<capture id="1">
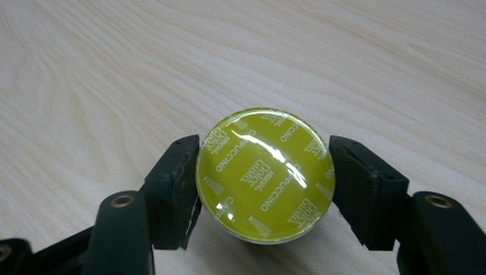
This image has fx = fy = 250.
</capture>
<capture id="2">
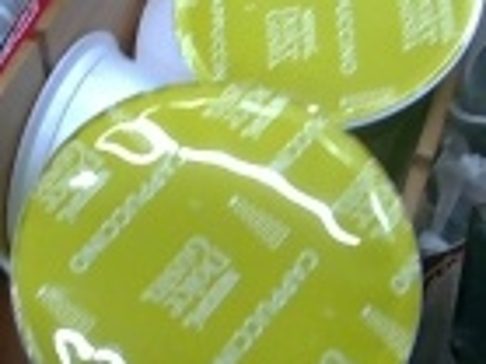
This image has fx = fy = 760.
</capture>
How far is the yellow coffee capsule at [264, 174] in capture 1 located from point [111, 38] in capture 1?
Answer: About 16.5 cm.
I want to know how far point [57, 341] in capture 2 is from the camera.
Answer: About 9.4 cm.
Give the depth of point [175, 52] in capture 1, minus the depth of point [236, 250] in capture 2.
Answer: 7.1 cm.
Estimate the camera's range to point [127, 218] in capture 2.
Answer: About 10.0 cm.
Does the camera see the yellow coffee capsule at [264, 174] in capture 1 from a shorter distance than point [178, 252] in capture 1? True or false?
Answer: True.
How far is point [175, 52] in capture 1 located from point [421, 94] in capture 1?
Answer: About 15.8 cm.
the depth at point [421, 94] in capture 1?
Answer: About 14.8 cm.
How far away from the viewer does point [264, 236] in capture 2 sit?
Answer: About 10.1 cm.
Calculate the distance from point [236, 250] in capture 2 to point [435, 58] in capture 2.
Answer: About 5.2 cm.
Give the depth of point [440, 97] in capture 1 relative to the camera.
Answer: About 14.7 cm.
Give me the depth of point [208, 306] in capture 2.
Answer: About 9.7 cm.
